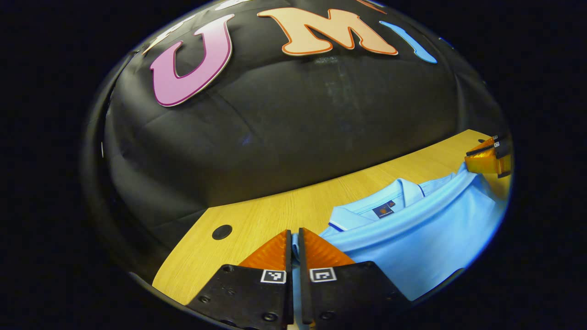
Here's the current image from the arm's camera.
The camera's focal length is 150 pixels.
How far back from the lens is the spot at (221, 145)? 29.5 centimeters
From where this photo was taken, how far away is the wooden bench near (257, 219)? 26.5 centimeters
Could you check if the spot at (185, 180) is closer to the camera than 63 centimeters? yes
How far does the spot at (249, 146) lie from the point of view of this shot? 29.8 centimeters
For this image, is the spot at (229, 90) less than 60 centimeters away from the camera? yes
Q: distance between the spot at (240, 153) and the wooden bench near (257, 219)? 16.2 centimeters
